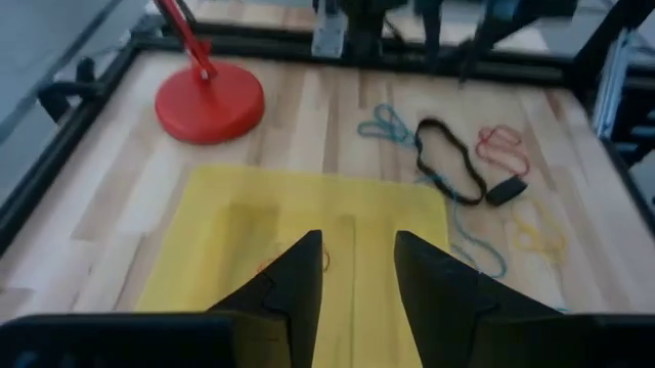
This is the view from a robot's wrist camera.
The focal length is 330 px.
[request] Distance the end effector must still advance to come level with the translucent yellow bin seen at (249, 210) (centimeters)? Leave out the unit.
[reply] 25.2
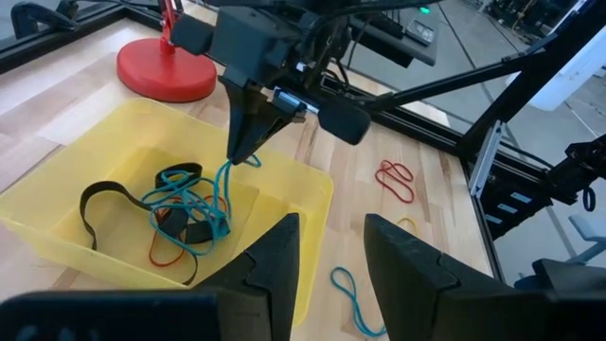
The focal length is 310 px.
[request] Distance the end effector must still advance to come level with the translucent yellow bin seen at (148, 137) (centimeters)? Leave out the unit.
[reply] 27.7
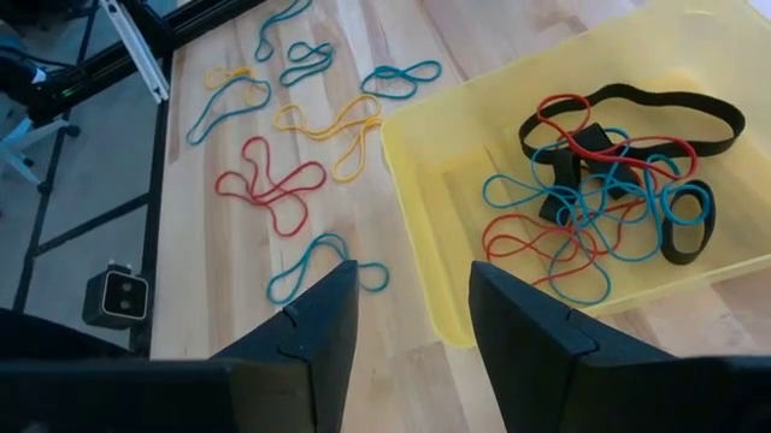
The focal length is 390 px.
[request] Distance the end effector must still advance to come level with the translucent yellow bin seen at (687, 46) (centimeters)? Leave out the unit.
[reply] 22.9
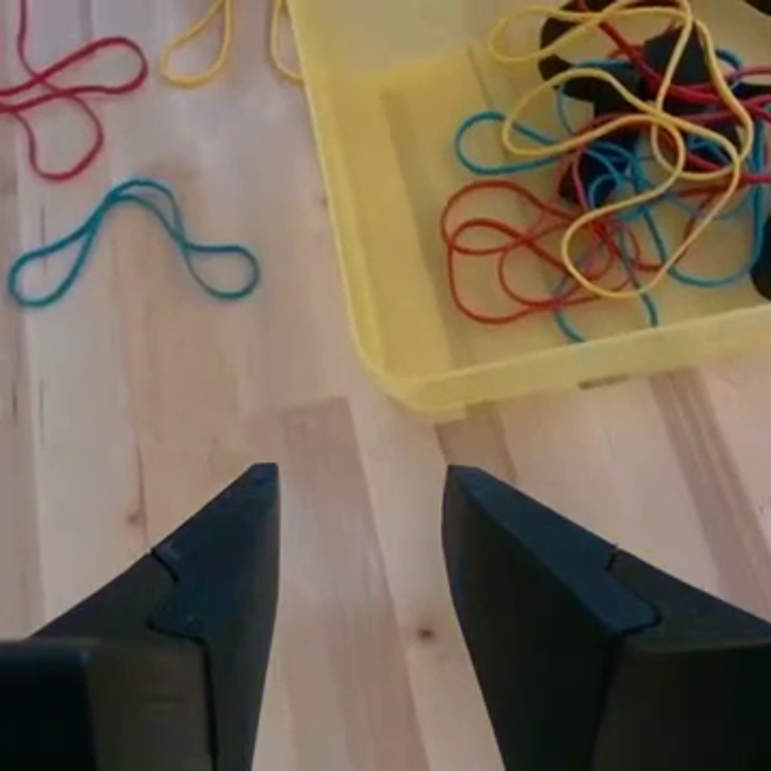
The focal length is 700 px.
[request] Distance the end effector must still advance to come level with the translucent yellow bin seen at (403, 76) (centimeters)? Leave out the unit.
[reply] 24.9
